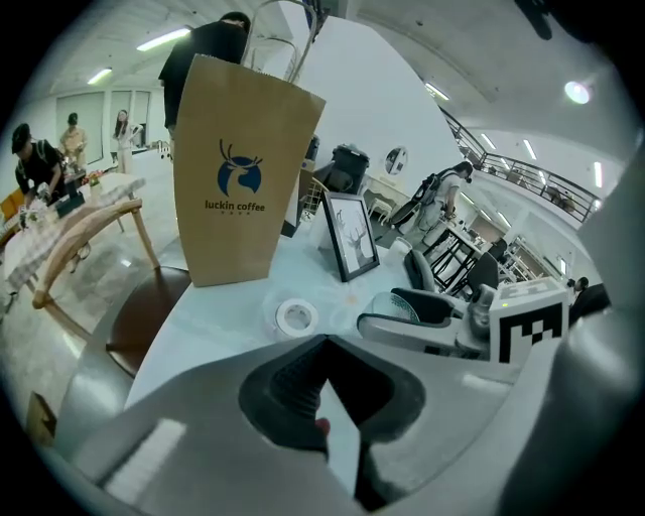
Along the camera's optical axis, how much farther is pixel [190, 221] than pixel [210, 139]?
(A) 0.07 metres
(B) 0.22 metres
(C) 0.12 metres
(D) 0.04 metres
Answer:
(D)
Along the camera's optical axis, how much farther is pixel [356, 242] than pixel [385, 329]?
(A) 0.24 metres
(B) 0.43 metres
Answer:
(A)
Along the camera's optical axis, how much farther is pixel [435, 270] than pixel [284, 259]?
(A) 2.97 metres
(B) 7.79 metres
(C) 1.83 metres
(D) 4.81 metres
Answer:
(C)
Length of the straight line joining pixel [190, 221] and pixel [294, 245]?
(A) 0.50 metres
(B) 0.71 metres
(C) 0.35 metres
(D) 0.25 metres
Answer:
(D)
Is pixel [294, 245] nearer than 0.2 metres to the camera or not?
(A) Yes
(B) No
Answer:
(B)
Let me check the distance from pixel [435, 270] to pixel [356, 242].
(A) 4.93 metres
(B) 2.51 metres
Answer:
(B)
